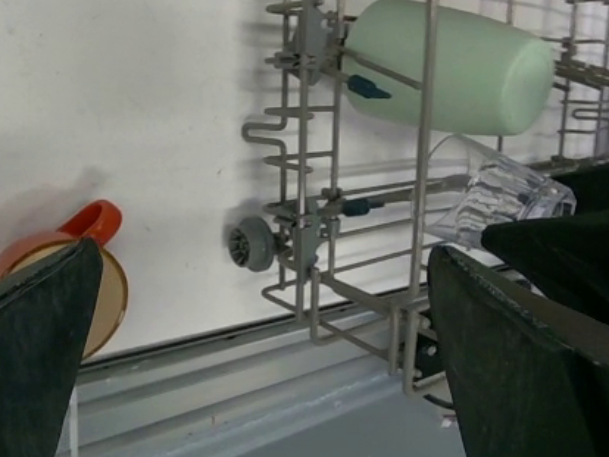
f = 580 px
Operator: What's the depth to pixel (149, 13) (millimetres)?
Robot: About 316 mm
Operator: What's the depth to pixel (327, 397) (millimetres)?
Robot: About 489 mm
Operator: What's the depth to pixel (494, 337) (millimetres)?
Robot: About 106 mm
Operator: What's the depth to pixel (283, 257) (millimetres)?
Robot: About 356 mm
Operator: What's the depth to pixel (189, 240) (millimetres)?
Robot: About 370 mm
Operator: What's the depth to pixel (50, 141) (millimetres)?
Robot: About 300 mm
